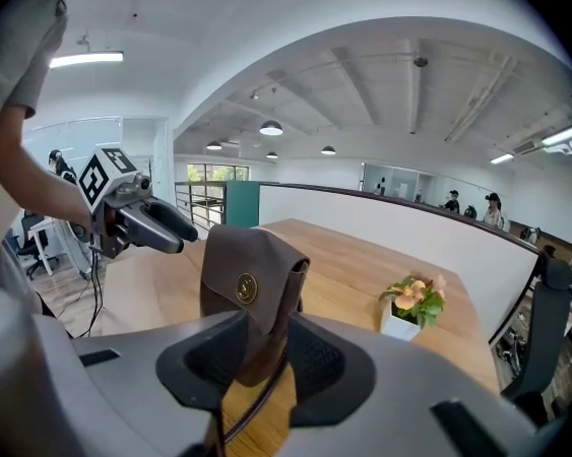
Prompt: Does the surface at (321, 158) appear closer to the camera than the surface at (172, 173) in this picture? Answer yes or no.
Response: no

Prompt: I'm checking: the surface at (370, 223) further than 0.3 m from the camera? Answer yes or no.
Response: yes

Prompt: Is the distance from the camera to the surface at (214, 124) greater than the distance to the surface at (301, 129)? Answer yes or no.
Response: no

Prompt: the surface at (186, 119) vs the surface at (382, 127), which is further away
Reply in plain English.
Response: The surface at (382, 127), by depth.

